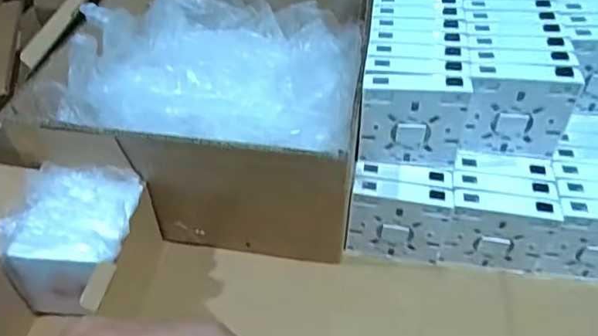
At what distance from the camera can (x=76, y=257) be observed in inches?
15.82

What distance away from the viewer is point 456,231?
0.472 m

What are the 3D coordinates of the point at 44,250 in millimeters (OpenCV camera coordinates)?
(-206, 67, 406)

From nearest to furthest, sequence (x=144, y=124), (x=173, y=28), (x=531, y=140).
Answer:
(x=144, y=124) < (x=531, y=140) < (x=173, y=28)

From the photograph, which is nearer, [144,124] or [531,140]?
[144,124]

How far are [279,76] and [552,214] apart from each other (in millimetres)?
290

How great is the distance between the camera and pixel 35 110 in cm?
45.6

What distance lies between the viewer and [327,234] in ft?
1.534

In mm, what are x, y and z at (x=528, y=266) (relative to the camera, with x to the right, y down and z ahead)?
(209, 90, 493)

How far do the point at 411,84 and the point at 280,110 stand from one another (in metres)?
0.144

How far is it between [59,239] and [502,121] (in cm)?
38.7

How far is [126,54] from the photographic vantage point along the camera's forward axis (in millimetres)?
542

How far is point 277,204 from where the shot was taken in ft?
1.518

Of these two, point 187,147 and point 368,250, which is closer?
point 187,147

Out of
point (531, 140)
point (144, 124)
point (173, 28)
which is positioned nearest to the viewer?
point (144, 124)

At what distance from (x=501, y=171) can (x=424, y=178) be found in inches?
2.76

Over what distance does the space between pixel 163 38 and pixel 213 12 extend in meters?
0.116

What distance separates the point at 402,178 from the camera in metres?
0.469

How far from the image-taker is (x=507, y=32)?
0.469m

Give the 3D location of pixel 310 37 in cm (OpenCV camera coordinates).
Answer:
(1.4, -16.1, 62.8)

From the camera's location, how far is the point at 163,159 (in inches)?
17.22

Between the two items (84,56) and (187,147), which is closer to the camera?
(187,147)

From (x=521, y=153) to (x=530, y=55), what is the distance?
9.3cm
